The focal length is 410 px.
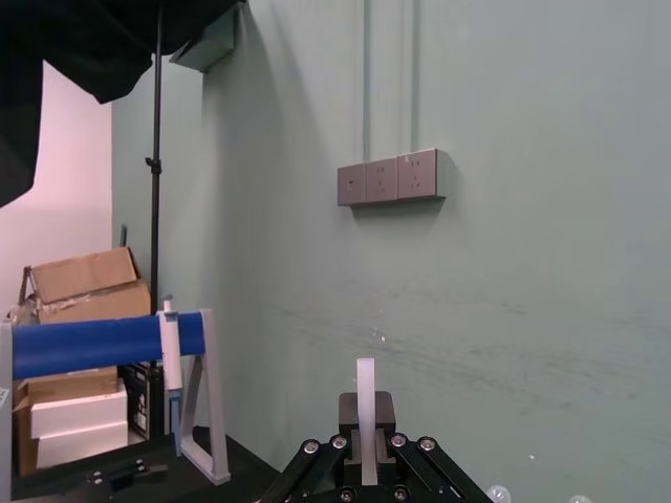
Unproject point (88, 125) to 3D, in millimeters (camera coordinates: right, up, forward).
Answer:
(-1395, 740, 2274)

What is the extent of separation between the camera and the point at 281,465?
1176mm

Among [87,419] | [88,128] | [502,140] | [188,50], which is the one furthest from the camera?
[88,128]

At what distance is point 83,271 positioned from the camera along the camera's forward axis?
63.89 inches

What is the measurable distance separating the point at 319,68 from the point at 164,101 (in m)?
1.045

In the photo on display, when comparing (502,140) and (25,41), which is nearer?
(502,140)

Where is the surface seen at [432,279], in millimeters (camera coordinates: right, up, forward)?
(178, -41, 795)

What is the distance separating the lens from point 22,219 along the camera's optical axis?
211.1cm

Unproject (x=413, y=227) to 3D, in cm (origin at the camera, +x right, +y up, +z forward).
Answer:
(14.7, 6.0, 82.4)

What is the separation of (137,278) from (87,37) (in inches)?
37.31

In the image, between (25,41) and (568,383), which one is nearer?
(568,383)

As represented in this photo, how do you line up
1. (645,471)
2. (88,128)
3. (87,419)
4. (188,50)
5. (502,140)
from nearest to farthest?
(645,471)
(502,140)
(188,50)
(87,419)
(88,128)

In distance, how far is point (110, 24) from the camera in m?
1.110

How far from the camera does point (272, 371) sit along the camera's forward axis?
1.199 metres

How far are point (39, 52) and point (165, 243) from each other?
2.708 ft

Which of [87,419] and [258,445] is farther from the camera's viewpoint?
[87,419]

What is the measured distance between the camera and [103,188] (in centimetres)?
234.1

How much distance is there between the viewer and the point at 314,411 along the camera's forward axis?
1.060m

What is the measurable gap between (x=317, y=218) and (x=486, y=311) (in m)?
0.491

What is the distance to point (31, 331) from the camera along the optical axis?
54.0cm

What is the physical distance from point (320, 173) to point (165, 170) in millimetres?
1037

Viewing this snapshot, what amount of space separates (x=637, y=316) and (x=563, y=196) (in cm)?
19.7

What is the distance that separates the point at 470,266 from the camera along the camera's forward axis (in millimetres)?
736
